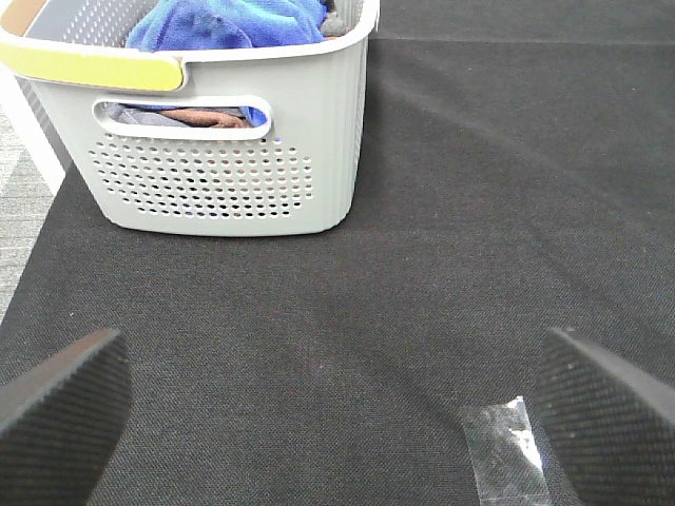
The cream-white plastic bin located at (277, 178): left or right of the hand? left
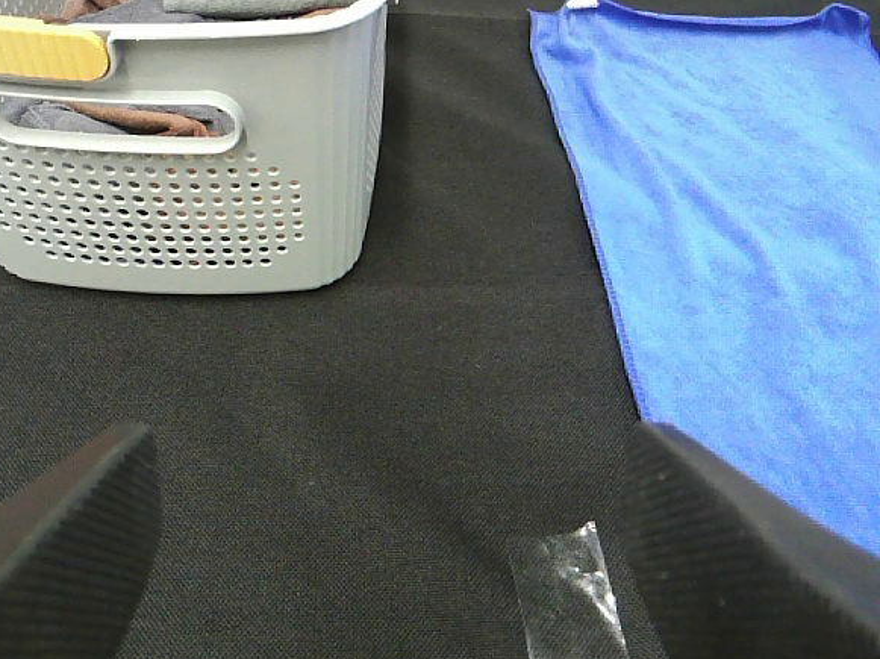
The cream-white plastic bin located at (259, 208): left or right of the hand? left
